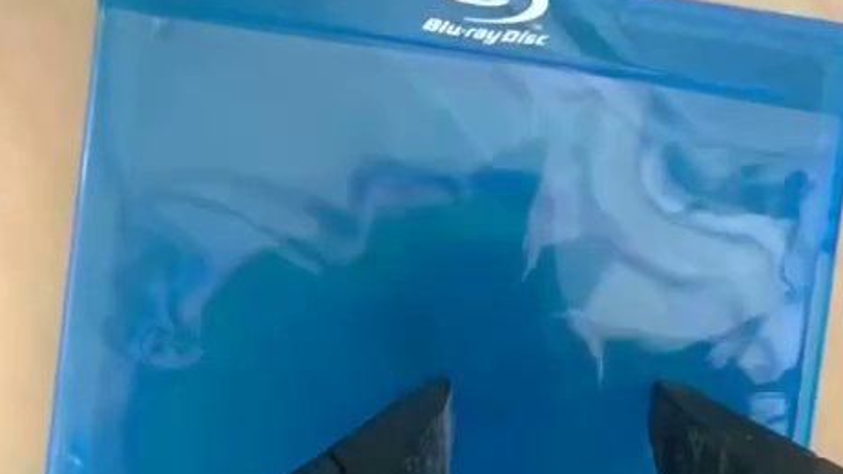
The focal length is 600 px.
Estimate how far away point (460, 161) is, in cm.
10.3
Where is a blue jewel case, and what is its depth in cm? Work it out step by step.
Pixel: (457, 265)
Opposite edges: (70, 267), (821, 351)
Apparent size = sqrt((821 - 70)^2 + (351 - 267)^2) = 756 px
Actual size: about 12.8 cm
Distance = focal length * actual size / apparent size = 600 * 12.8 / 756 = 10.2 cm
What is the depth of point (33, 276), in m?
0.095
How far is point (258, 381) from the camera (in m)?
0.100
